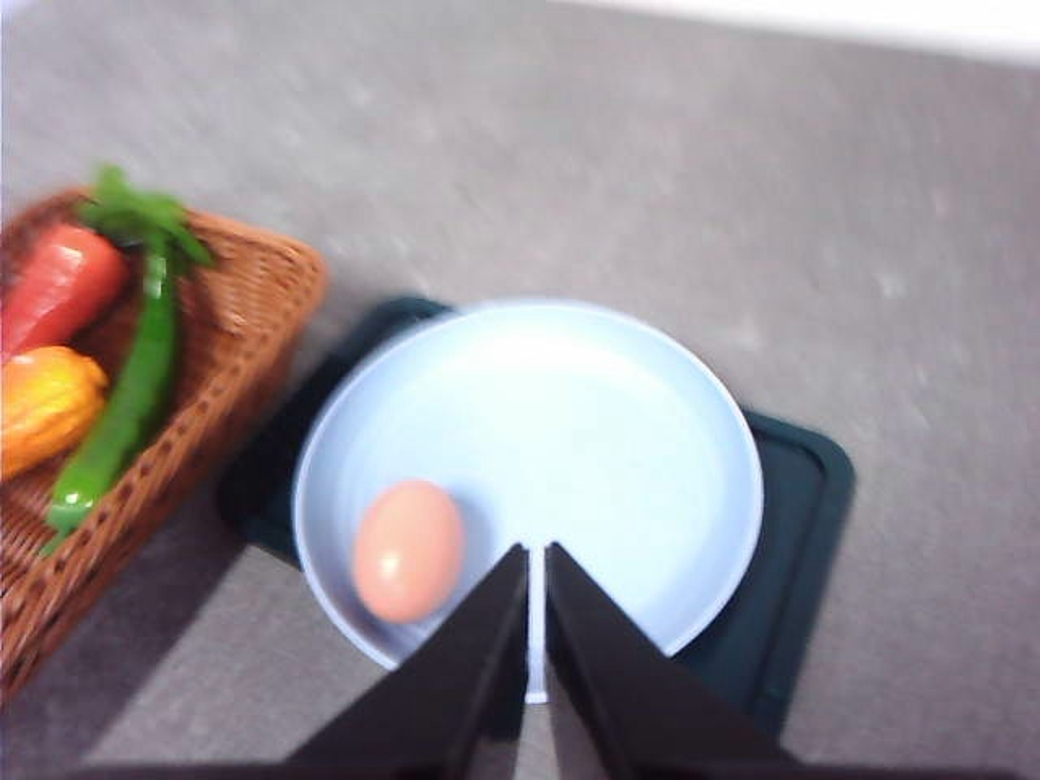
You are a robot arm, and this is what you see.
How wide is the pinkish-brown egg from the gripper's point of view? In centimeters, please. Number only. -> 4.3
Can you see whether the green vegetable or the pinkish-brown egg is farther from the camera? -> green vegetable
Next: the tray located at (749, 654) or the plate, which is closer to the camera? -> tray
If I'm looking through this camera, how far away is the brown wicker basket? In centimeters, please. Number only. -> 39.7
